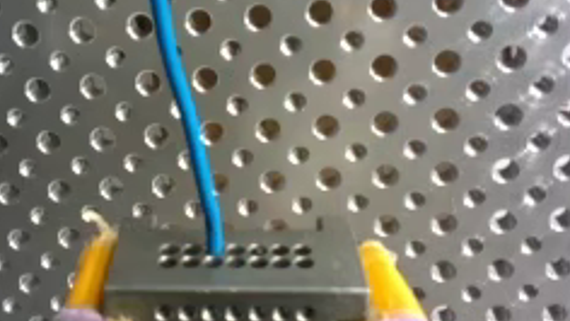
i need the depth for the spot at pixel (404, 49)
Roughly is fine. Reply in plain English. The range from the camera to the spot at pixel (404, 49) is 24 centimetres.
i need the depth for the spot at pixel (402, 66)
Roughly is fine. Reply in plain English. The range from the camera to the spot at pixel (402, 66) is 25 centimetres.
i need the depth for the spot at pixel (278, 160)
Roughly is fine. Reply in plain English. The range from the camera to the spot at pixel (278, 160) is 26 centimetres.
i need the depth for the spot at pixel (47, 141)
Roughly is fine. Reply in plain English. The range from the camera to the spot at pixel (47, 141) is 26 centimetres.
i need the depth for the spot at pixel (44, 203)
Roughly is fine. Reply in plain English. The range from the camera to the spot at pixel (44, 203) is 27 centimetres.
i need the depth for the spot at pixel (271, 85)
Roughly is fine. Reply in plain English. The range from the camera to the spot at pixel (271, 85) is 25 centimetres.
